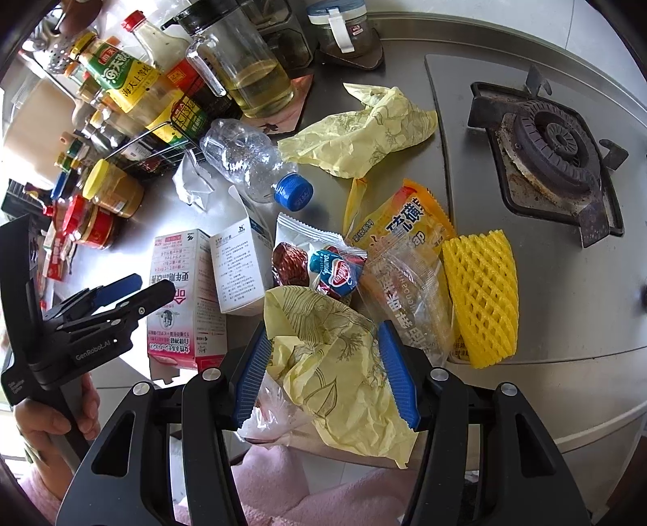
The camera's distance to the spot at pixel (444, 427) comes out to 0.048 m.
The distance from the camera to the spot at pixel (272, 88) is 0.245 m.
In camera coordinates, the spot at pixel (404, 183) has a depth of 0.184 m.
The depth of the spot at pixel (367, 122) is 0.173 m.
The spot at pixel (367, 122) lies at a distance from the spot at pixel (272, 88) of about 0.160 m.
